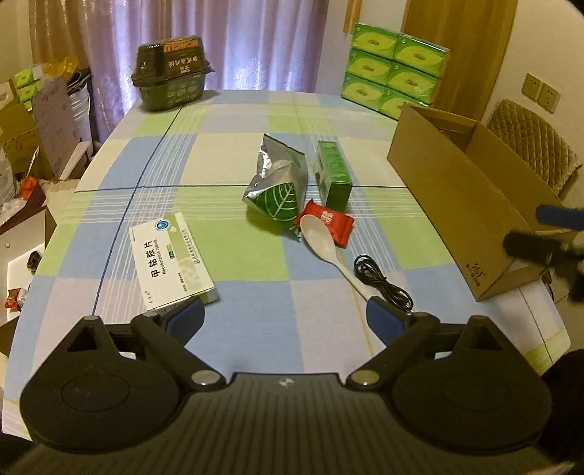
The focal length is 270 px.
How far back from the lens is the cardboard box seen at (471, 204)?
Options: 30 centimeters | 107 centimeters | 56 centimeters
30 centimeters

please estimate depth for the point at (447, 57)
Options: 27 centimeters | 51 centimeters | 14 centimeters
51 centimeters

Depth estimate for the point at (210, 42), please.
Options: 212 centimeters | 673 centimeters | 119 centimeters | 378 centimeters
119 centimeters

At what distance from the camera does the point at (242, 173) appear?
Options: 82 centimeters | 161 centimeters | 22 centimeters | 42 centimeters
42 centimeters

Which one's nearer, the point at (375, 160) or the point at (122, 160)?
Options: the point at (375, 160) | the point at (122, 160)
the point at (122, 160)

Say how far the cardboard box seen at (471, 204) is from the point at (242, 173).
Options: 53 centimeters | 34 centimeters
34 centimeters

